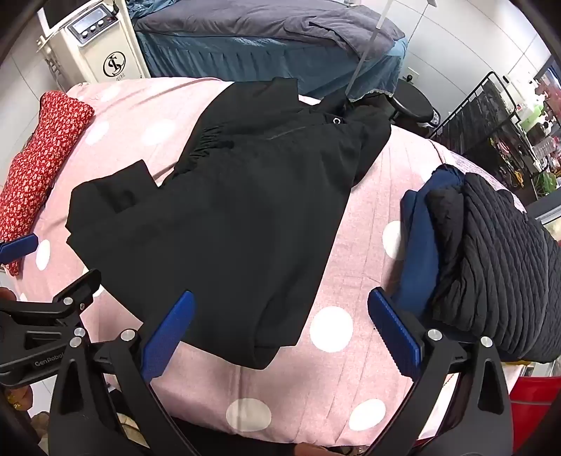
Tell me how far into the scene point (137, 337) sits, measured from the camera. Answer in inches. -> 2.4 inches
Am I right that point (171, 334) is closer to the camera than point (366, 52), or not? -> Yes
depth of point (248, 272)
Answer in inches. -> 7.3 inches
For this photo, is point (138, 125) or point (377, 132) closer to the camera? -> Point (377, 132)
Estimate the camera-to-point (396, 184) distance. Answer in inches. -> 14.5 inches
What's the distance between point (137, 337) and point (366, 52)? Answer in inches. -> 34.8 inches
